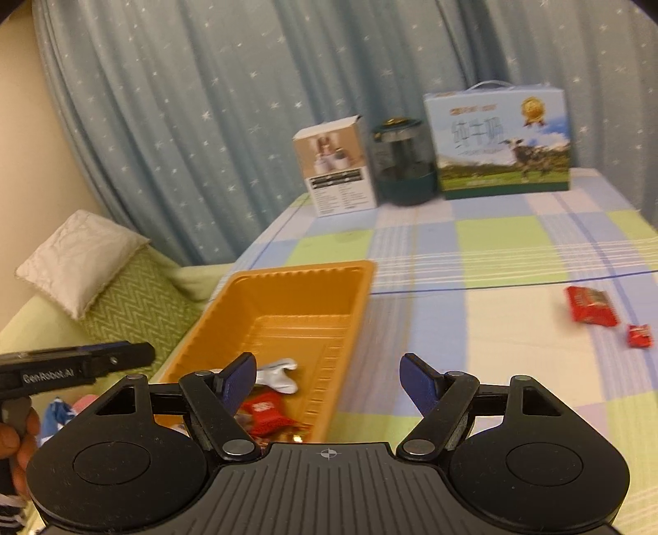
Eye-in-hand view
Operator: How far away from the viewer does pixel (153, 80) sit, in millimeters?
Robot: 787 mm
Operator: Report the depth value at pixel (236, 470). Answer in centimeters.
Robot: 4.9 cm
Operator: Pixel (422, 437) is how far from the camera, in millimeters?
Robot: 60 mm
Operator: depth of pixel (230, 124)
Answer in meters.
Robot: 0.819 m
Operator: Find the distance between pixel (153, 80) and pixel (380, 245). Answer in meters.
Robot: 1.012 m
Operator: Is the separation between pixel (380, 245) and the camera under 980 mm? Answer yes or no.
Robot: yes
